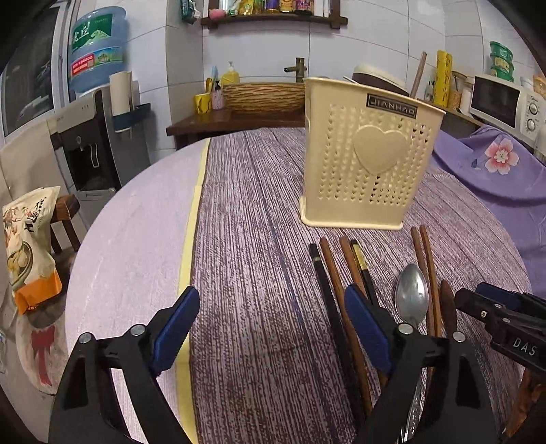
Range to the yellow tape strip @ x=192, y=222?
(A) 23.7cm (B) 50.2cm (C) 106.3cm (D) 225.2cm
(A)
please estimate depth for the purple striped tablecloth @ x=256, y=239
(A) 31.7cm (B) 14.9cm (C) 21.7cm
(C)
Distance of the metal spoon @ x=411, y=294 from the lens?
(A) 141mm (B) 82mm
(A)
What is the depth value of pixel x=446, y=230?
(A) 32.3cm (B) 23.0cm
(B)
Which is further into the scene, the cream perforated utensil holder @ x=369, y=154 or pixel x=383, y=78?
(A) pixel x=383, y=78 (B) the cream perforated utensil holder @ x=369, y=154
(A)
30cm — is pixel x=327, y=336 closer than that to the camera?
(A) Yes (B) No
(A)
